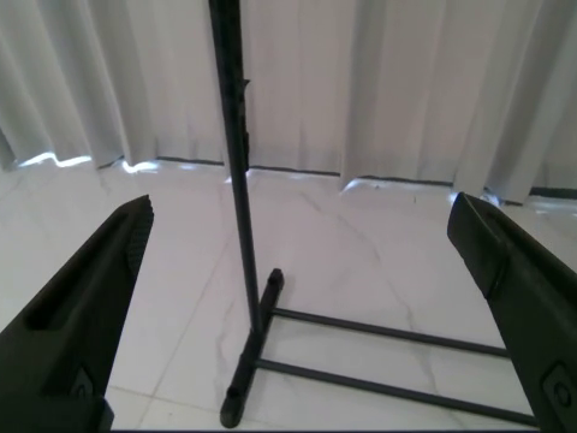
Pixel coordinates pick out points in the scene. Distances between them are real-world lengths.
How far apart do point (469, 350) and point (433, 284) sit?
0.199 metres

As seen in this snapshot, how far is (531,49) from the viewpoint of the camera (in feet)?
3.363

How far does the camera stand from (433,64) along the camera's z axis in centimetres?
114.0

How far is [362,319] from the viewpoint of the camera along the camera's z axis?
946 millimetres

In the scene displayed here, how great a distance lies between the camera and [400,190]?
1.361m

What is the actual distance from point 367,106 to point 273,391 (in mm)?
871

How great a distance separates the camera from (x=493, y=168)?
4.089 feet

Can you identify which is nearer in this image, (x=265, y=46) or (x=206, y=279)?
(x=206, y=279)

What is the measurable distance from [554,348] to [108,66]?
139.1 cm

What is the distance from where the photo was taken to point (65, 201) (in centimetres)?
133.1

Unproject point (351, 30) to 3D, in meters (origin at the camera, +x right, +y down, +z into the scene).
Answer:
(0.173, -0.508, 1.070)

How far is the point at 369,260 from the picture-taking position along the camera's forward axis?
109.9cm

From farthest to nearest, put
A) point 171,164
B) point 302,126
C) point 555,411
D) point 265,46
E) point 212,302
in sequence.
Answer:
1. point 171,164
2. point 302,126
3. point 265,46
4. point 212,302
5. point 555,411

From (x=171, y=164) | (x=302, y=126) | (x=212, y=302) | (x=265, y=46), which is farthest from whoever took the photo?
(x=171, y=164)

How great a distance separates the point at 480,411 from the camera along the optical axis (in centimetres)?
76.4

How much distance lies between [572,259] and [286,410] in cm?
88.7

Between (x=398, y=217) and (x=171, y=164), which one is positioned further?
(x=171, y=164)

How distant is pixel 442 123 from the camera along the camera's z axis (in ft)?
4.076

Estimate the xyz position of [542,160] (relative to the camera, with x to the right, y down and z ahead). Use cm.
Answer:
(75.1, -16.6, 117.9)

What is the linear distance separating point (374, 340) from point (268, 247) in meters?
0.405

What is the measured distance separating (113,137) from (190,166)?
30.9 centimetres

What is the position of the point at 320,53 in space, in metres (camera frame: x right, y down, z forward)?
(0.096, -0.487, 1.168)

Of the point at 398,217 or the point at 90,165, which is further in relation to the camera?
the point at 90,165
